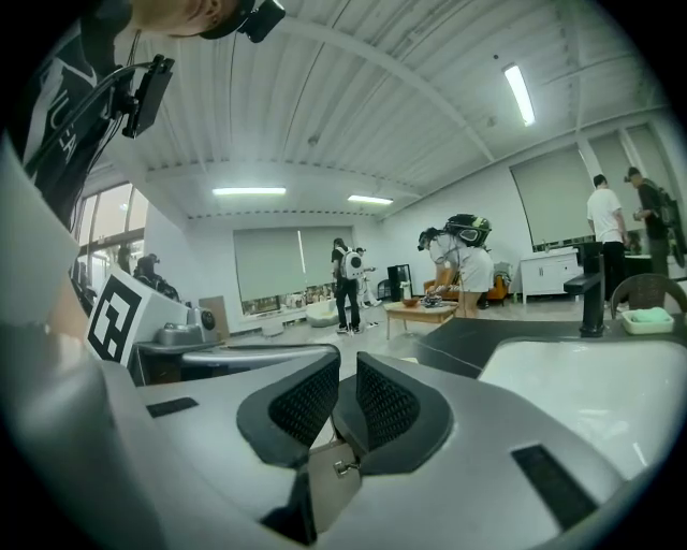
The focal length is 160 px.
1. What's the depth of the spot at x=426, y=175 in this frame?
Around 2.953 m
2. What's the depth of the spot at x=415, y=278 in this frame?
Around 4.240 m
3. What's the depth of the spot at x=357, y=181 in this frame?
Around 2.798 m
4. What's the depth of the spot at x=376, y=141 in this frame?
Around 1.965 m
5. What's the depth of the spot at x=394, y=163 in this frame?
Around 2.554 m
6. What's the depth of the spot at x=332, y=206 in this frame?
Around 4.079 m
